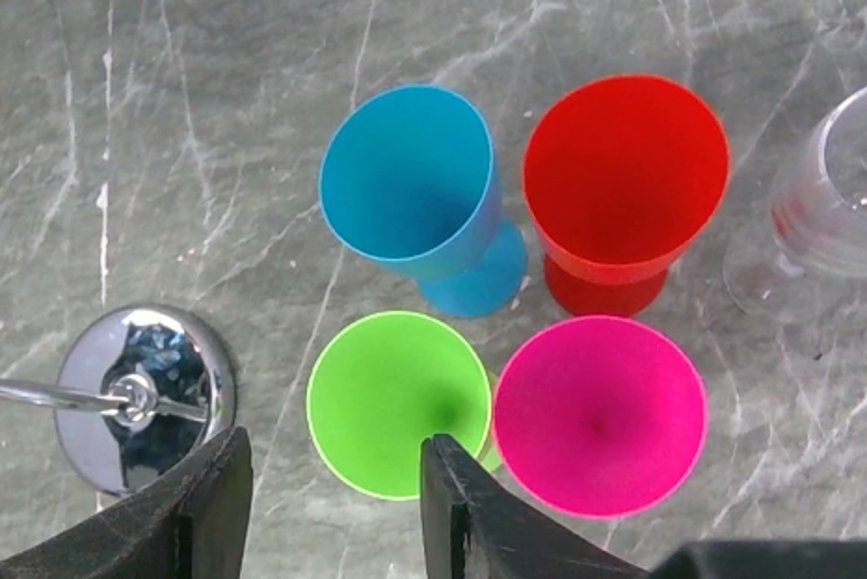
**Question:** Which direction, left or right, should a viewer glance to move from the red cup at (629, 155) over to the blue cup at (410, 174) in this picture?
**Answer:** Left.

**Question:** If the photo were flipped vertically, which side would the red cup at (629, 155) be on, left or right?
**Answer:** Right.

